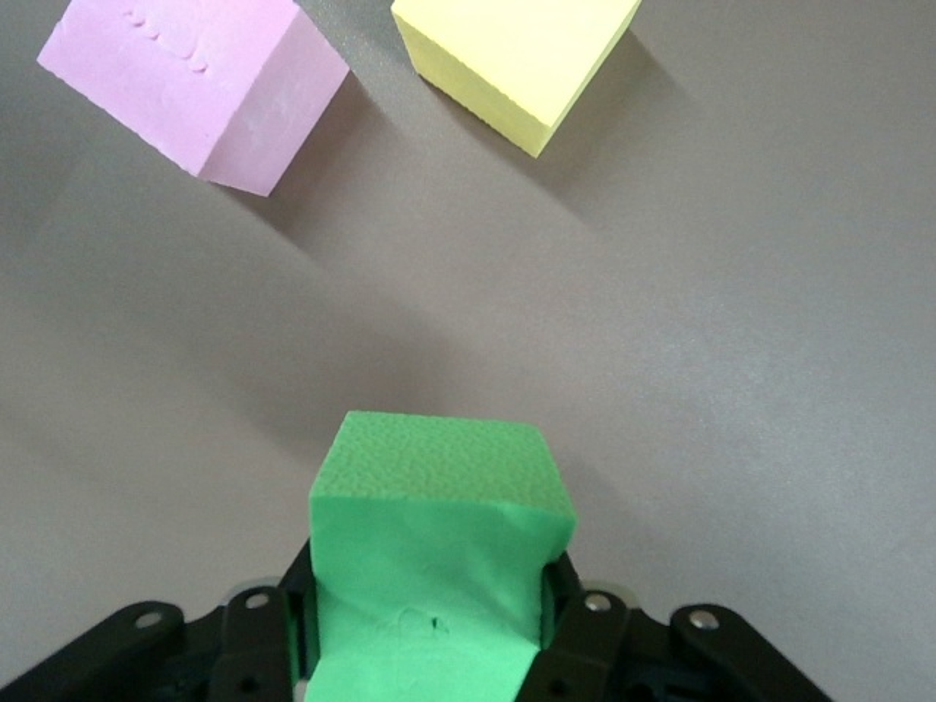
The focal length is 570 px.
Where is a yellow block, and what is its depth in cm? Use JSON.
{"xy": [515, 59], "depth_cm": 17.1}
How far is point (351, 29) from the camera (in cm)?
22.7
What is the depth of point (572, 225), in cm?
23.6
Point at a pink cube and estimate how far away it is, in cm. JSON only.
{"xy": [225, 84], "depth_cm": 17.6}
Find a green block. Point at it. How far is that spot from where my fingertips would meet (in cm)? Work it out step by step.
Where the fingertips would meet: at (437, 571), depth ≈ 16.4 cm
Green block: at (443, 515), depth ≈ 12.5 cm
Ahead = object depth - fingertip depth = 12.5 - 16.4 = -3.9 cm
Right of the fingertips ≈ 0.4 cm
Down from the fingertips ≈ -2.7 cm
Distance = sqrt(ahead^2 + right^2 + down^2) = sqrt((-3.9)^2 + 0.4^2 + (-2.7)^2) = 4.8 cm
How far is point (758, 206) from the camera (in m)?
0.232
